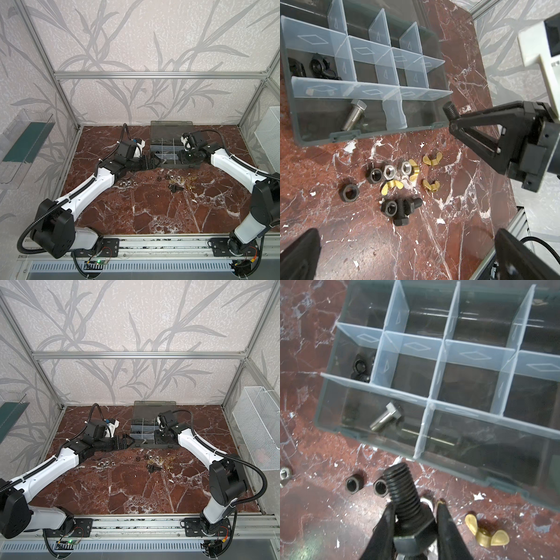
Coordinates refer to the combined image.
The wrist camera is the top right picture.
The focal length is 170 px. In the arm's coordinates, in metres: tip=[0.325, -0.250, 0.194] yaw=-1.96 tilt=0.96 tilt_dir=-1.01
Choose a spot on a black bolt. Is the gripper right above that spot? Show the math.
Black bolt: pixel (408, 208)
Spot straight below the gripper: (319, 212)
Error right in the picture ~ 0.136 m
Error up in the picture ~ -0.003 m
Picture right, in the arm's axes = (cos(yaw), sin(yaw)) = (cos(-1.96), sin(-1.96)) = (-0.379, -0.925)
Picture up, in the arm's axes = (-sin(yaw), cos(yaw)) = (0.925, -0.379)
Move = error right * picture right + error up * picture up = 0.136 * (-0.379, -0.925) + (-0.003) * (0.925, -0.379) = (-0.054, -0.125) m
Goal = tip + move = (0.325, -0.250) + (-0.054, -0.125) = (0.271, -0.375) m
Length of the move = sqrt((-0.054)**2 + (-0.125)**2) = 0.136 m
Lined up (within 0.02 m)? 0.136 >= 0.02, so no
